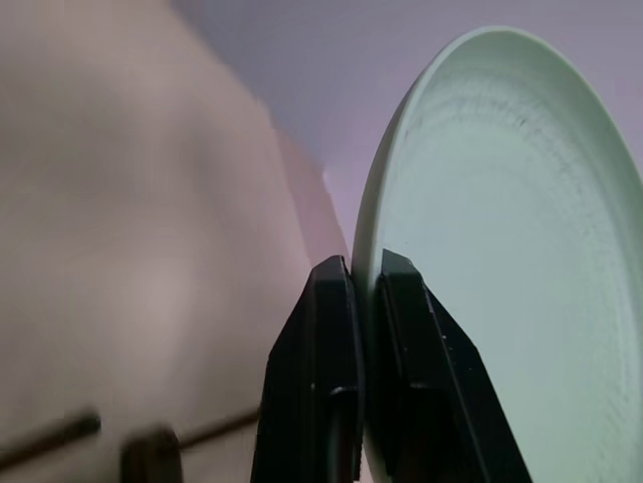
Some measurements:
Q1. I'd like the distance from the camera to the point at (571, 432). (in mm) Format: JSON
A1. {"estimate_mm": 163}

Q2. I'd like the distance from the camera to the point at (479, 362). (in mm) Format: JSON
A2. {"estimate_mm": 66}

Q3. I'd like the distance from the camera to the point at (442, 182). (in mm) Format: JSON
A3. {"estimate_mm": 138}

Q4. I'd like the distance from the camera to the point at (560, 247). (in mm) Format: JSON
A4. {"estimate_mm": 178}

